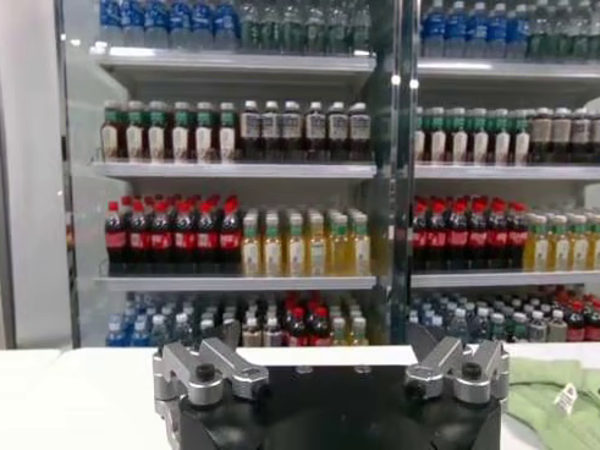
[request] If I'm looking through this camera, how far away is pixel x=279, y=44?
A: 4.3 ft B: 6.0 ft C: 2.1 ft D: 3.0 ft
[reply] A: 4.3 ft
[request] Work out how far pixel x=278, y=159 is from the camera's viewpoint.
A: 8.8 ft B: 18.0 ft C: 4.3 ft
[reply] C: 4.3 ft
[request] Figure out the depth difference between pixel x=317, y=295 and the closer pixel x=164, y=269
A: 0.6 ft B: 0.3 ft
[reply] A: 0.6 ft
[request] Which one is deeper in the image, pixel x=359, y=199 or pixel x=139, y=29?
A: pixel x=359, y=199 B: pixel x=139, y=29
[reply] A: pixel x=359, y=199
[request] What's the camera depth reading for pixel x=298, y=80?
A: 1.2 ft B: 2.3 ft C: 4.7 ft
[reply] C: 4.7 ft
